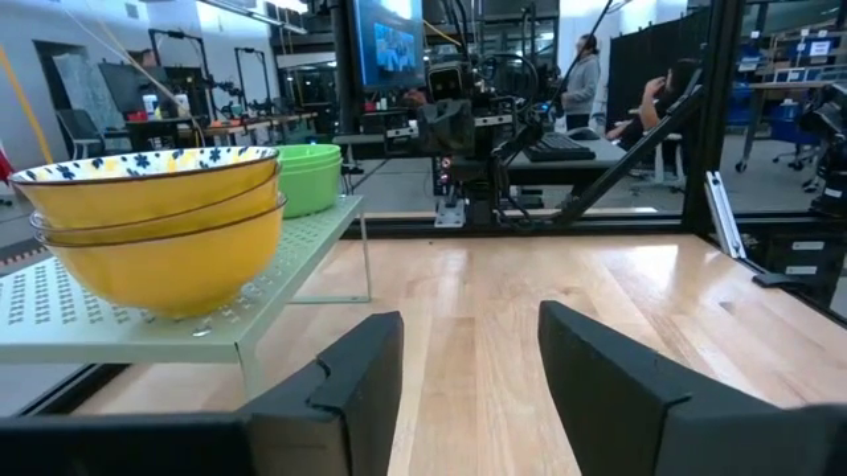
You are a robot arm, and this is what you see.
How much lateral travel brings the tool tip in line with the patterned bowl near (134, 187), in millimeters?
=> Left: 133 mm
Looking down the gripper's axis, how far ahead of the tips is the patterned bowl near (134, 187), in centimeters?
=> 7.8 cm
